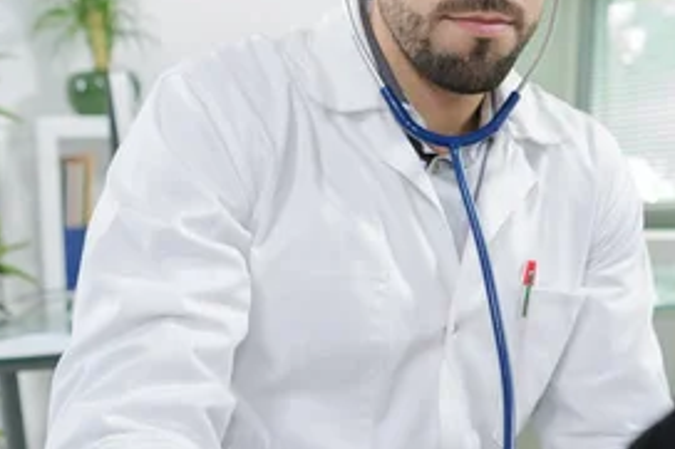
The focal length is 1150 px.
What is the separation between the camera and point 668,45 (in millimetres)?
3676

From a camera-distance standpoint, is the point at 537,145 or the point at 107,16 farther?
the point at 107,16

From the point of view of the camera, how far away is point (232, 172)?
3.67 feet

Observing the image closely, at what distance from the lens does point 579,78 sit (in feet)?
13.4

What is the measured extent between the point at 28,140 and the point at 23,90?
14cm

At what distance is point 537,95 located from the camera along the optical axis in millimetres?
1429

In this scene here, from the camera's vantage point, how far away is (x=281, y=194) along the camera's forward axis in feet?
3.85

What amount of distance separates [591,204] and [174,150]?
51cm

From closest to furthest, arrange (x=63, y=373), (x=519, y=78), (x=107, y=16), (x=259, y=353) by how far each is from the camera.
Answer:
(x=63, y=373), (x=259, y=353), (x=519, y=78), (x=107, y=16)

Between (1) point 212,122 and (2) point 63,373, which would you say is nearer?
(2) point 63,373

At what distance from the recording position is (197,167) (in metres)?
1.09

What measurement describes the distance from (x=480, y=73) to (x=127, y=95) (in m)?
1.08

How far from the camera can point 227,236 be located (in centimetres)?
108

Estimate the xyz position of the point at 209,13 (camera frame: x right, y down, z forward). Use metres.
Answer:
(-0.39, -0.66, 3.62)

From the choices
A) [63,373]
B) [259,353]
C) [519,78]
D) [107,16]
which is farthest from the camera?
[107,16]

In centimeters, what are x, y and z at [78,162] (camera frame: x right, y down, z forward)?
(-70, -17, 322)

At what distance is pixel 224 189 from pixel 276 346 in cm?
16

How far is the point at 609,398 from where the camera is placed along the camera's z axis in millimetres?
1249

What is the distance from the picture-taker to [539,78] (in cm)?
412

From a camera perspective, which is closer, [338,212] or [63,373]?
[63,373]

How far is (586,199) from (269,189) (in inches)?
15.5

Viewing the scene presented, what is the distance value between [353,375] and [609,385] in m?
0.30

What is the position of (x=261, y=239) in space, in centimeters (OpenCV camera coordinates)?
(-7, 1, 114)
